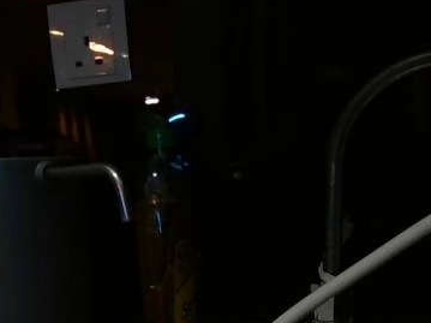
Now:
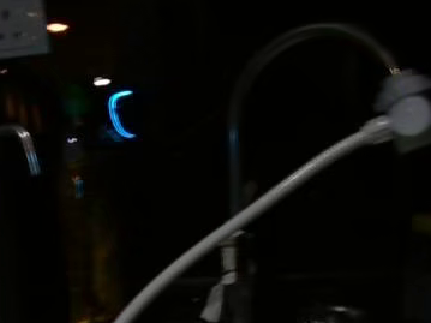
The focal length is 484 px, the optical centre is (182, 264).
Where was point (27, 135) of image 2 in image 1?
[116, 175]
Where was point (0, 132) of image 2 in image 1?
[89, 171]
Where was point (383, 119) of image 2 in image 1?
out of view
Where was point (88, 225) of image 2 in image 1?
[168, 267]
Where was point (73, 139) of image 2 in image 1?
[157, 173]
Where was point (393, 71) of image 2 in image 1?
out of view
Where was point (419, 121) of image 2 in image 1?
out of view
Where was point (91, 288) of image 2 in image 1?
out of view
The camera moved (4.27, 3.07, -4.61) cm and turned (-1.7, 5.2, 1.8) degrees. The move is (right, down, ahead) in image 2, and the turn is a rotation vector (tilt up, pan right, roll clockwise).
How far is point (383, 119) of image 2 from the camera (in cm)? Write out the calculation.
In image 1: out of view, so can't triangulate
Depth by eye ≈ 37.5 cm
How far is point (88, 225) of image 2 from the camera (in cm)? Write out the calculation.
In image 1: (168, 267)
Lens distortion: small
With the camera's turn undone = (168, 267) rotated by (1.7, -5.2, -1.8) degrees = (124, 254)
Disparity in x = 124 - 88 = 36 px
Pixels from centre = 124 - 182 = -58 px
Depth = (focal length · move right - pixels from centre · move ahead) / disparity = (484 · 4.27 - (-58) · (-4.61)) / 36 = (2066.68 - 267.38) / 36 = 1799.3 / 36 = 50.0 cm
